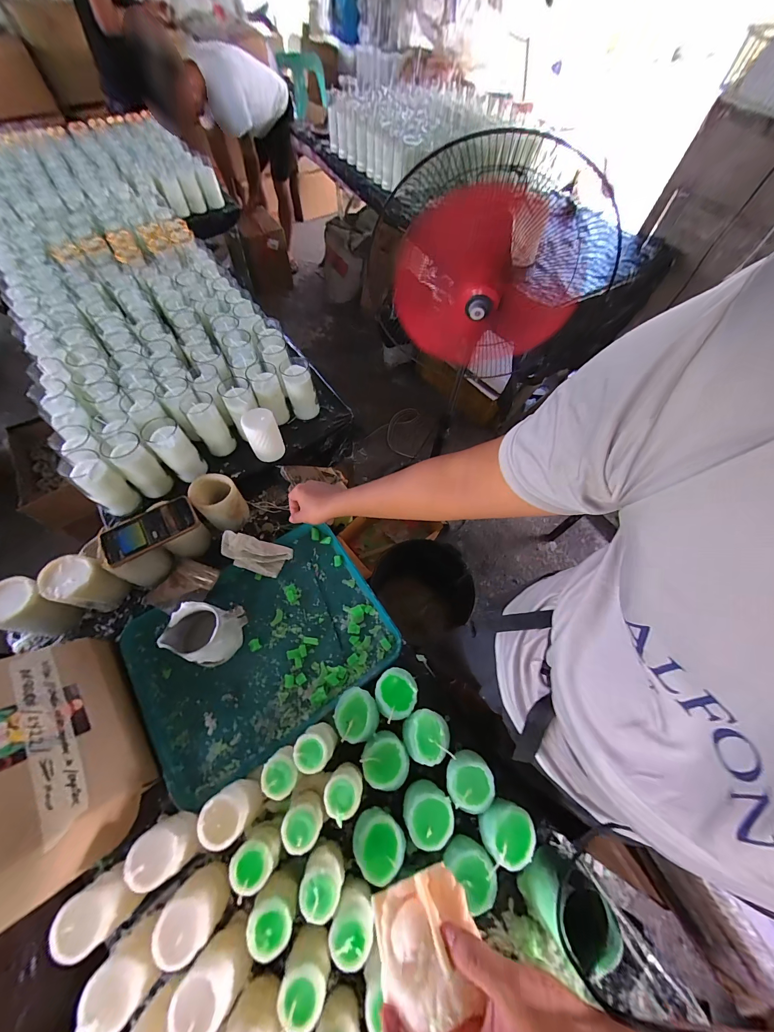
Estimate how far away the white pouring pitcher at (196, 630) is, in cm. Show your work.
Edge pixels: (157, 638), (243, 638)
Physical span parallel to the image plane ≈ 15.2 cm
Apparent span = 243 - 157 = 86 px
Focal length ≈ 330 px
Distance from the camera = focal length * physical span / apparent span = 330 * 15.2 / 86 = 58.3 cm
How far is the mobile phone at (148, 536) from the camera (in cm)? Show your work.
Edge pixels: (102, 553), (193, 509)
Physical span parallel to the image plane ≈ 18.8 cm
Apparent span = sqrt((193 - 102)^2 + (553 - 509)^2) = 101 px
Distance from the camera = focal length * physical span / apparent span = 330 * 18.8 / 101 = 61.4 cm
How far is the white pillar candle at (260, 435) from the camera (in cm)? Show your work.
Edge pixels: (252, 408), (274, 463)
Physical span parallel to the image plane ≈ 13.1 cm
Apparent span = sqrt((274 - 252)^2 + (463 - 408)^2) = 59 px
Distance from the camera = focal length * physical span / apparent span = 330 * 13.1 / 59 = 73.3 cm
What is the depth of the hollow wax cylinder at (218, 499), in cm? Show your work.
Edge pixels: (198, 477), (242, 528)
Physical span parallel to the image plane ≈ 14.1 cm
Apparent span = sqrt((242 - 198)^2 + (528 - 477)^2) = 67 px
Distance from the camera = focal length * physical span / apparent span = 330 * 14.1 / 67 = 69.4 cm
